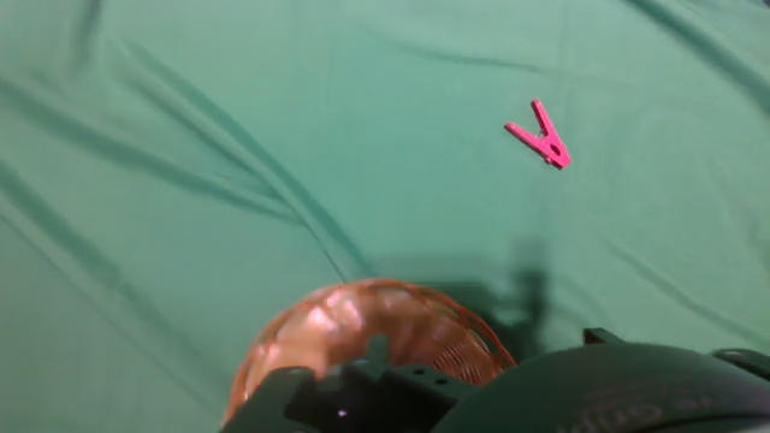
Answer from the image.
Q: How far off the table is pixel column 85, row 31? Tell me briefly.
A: Its height is 0.000 meters.
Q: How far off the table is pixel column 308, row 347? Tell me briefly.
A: It's 0.020 meters up.
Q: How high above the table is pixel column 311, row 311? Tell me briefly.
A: Its height is 0.027 meters.
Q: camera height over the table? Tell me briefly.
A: It's 0.421 meters up.
